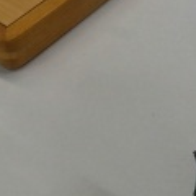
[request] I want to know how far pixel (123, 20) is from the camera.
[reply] 20.3 cm.
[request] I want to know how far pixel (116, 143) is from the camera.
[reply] 15.2 cm.
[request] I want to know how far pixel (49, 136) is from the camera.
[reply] 15.4 cm.
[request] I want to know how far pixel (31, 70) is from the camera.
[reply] 17.8 cm.
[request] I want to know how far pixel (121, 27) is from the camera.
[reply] 20.0 cm.
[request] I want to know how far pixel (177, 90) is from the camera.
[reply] 17.2 cm.
